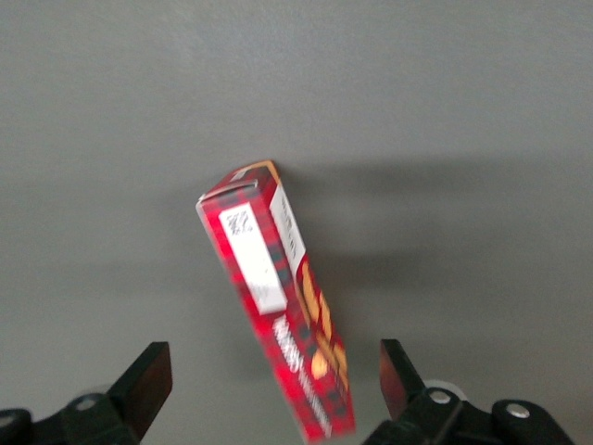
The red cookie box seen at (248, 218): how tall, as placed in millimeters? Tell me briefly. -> It's 106 millimetres tall.
